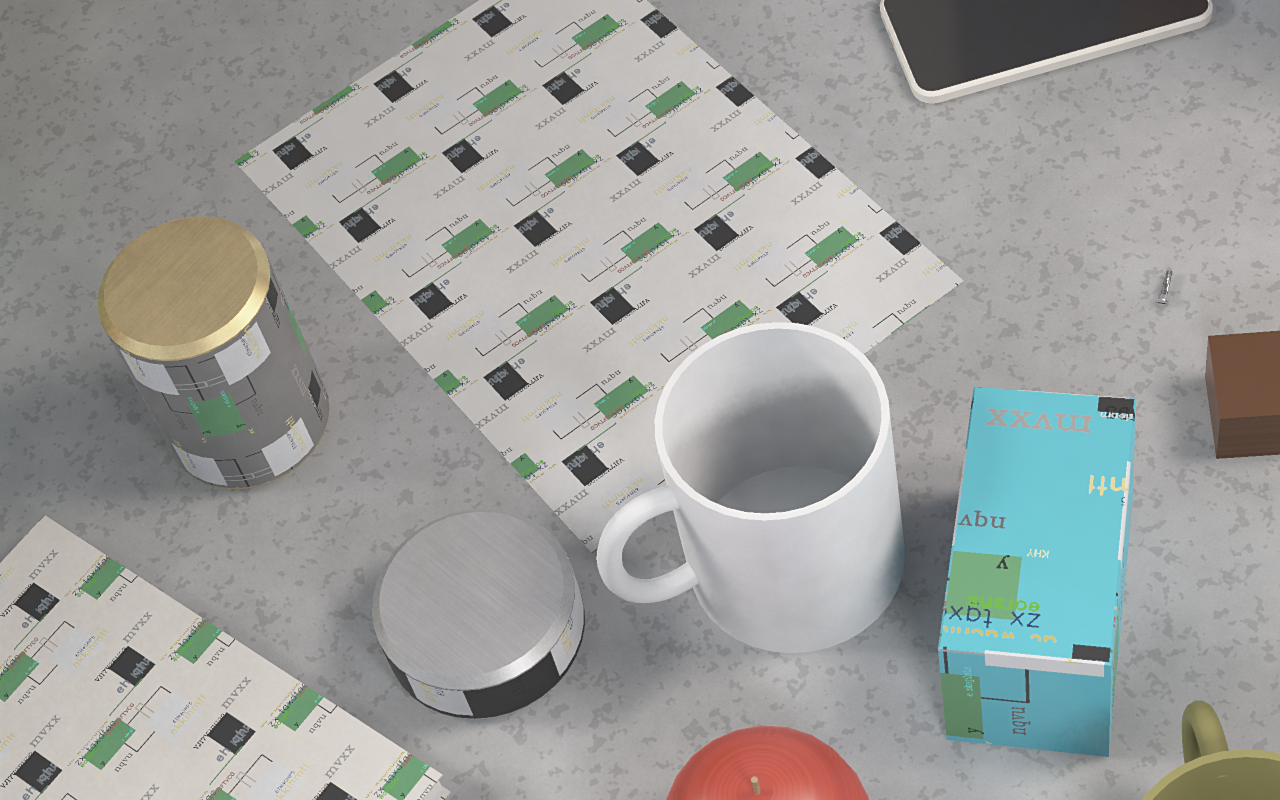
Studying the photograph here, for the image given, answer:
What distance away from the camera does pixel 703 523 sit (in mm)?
963

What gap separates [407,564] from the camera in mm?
1038

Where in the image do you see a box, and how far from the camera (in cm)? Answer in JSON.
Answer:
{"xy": [1038, 571], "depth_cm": 94.4}

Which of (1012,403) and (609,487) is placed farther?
(609,487)

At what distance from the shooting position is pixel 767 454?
106.4 centimetres

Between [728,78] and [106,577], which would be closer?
[106,577]

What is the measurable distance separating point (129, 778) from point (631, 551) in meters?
0.228

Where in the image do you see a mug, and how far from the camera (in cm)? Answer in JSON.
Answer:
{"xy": [773, 455], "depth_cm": 106.5}

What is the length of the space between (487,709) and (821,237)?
10.91 inches

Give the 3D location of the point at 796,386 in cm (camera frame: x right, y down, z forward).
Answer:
(6.4, -0.6, 102.2)

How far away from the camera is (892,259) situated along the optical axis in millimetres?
1132

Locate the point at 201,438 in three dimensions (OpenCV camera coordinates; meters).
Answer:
(-0.189, 0.017, 1.076)

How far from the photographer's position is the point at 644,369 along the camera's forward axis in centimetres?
111.8

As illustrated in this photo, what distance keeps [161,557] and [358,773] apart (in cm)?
15.7

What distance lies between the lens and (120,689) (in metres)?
1.045

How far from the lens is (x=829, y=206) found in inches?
45.42

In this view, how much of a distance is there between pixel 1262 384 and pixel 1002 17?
0.827 ft

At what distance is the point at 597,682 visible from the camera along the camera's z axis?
1034 millimetres
